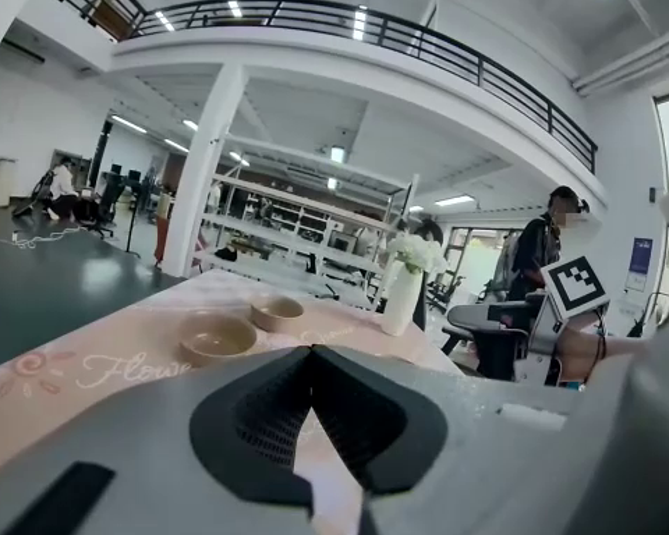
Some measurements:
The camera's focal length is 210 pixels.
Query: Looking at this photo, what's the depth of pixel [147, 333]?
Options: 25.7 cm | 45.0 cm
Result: 25.7 cm
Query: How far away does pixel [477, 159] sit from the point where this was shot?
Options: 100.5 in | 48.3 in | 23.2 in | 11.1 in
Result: 100.5 in
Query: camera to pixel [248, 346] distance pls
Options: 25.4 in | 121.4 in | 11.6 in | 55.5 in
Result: 11.6 in
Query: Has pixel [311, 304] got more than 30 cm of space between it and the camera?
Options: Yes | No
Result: Yes
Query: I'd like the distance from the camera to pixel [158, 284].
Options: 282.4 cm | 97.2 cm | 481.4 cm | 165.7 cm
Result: 165.7 cm
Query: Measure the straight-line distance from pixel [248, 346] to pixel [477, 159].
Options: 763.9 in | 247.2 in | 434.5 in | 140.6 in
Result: 140.6 in
